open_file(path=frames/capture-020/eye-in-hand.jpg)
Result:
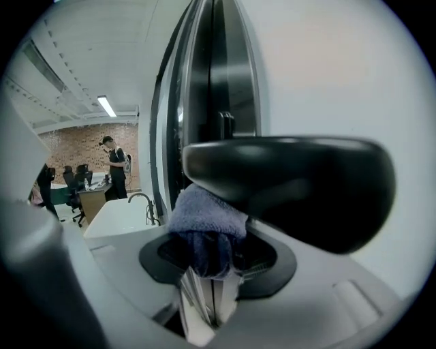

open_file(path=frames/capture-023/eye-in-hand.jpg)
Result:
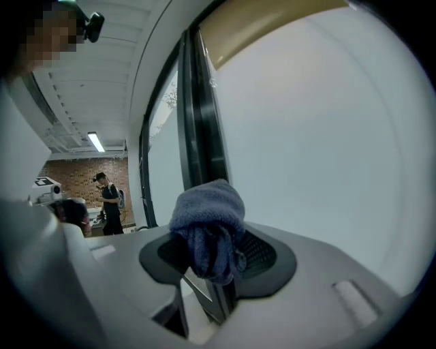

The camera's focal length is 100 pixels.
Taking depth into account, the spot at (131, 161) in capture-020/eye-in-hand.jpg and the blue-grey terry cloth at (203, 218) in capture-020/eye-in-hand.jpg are 246.5 cm apart.
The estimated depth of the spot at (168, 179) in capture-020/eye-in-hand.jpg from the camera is 15.5 cm.
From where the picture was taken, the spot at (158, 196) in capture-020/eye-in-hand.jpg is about 154.5 cm away.
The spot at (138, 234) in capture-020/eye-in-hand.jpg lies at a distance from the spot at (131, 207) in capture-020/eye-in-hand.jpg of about 170.6 cm.
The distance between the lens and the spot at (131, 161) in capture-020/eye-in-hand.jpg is 175.2 cm.
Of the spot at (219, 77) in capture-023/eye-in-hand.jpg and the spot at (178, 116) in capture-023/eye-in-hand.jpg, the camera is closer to the spot at (219, 77) in capture-023/eye-in-hand.jpg.
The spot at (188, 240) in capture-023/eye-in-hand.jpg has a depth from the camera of 7.3 cm.
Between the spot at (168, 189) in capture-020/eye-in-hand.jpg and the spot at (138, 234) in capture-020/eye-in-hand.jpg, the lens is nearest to the spot at (138, 234) in capture-020/eye-in-hand.jpg.
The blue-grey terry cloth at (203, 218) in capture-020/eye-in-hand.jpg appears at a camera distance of 7.4 cm.
